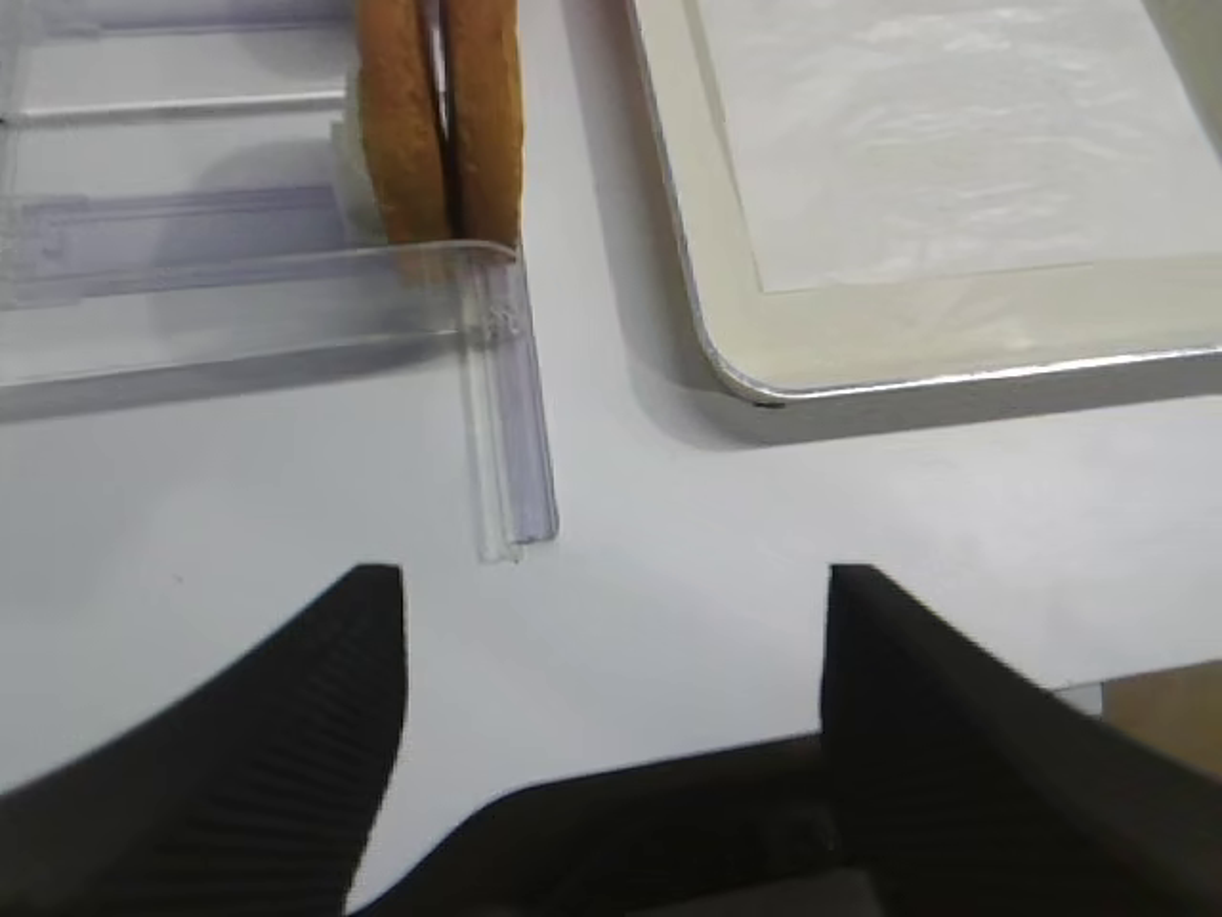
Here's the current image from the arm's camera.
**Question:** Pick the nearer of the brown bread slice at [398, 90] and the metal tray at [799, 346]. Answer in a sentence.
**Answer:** Comparing how far the brown bread slice at [398, 90] and the metal tray at [799, 346] are from the camera, the nearer is the brown bread slice.

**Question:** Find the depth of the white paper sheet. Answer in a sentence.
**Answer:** Along the camera's viewing axis, the white paper sheet is 37.3 centimeters out.

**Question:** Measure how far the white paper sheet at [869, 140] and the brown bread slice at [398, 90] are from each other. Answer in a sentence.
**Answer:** The distance separating the white paper sheet at [869, 140] and the brown bread slice at [398, 90] is roughly 20.6 centimeters.

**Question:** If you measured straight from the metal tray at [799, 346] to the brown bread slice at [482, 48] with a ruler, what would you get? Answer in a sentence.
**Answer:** Measured point to point, the metal tray at [799, 346] and the brown bread slice at [482, 48] are 15.1 centimeters apart.

